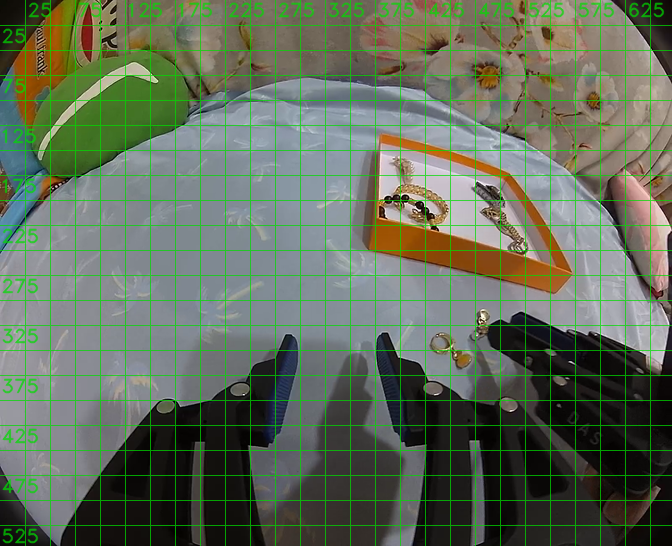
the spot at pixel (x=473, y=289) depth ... 18.4 cm
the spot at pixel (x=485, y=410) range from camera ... 6.8 cm
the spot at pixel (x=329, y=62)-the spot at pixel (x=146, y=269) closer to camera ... The spot at pixel (x=146, y=269)
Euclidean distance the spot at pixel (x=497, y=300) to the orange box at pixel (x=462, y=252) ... 5.0 cm
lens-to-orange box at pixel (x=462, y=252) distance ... 18.2 cm
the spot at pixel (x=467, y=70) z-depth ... 33.7 cm
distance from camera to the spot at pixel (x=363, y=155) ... 32.3 cm
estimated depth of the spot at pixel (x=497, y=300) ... 17.9 cm
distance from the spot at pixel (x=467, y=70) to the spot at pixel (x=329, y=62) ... 27.2 cm
